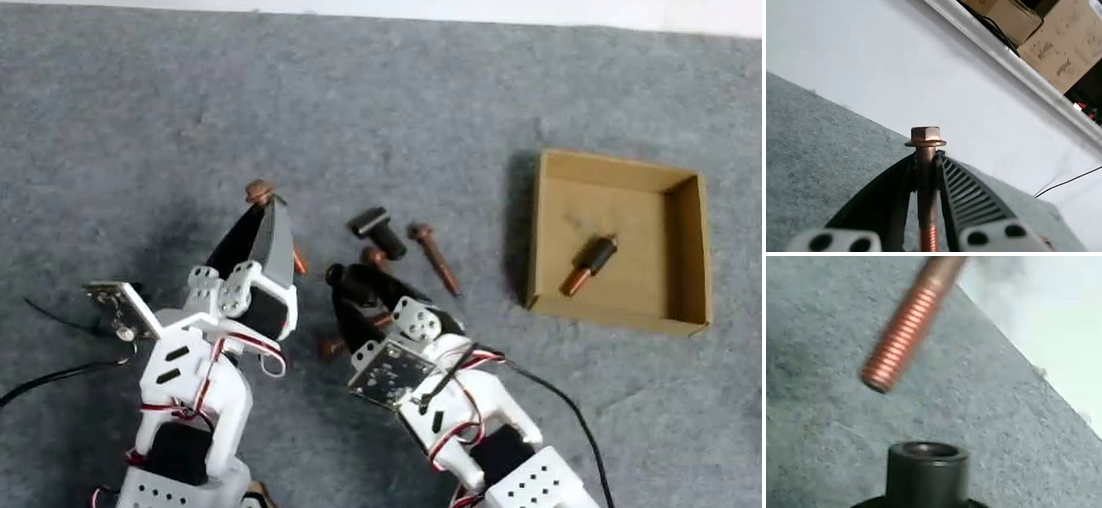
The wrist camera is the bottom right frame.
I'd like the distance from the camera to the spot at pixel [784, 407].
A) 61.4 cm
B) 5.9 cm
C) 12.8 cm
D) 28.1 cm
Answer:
D) 28.1 cm
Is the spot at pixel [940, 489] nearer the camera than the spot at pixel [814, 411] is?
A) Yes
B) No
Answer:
A) Yes
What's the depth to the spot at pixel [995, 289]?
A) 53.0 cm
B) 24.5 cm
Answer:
A) 53.0 cm
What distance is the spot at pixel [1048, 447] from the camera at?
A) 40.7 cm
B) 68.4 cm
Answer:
A) 40.7 cm
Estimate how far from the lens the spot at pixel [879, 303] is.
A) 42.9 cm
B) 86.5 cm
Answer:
A) 42.9 cm
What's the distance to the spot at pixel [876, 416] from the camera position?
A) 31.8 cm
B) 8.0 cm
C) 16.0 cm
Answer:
A) 31.8 cm
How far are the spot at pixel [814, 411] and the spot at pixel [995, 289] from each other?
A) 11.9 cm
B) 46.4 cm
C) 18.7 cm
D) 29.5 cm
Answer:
D) 29.5 cm
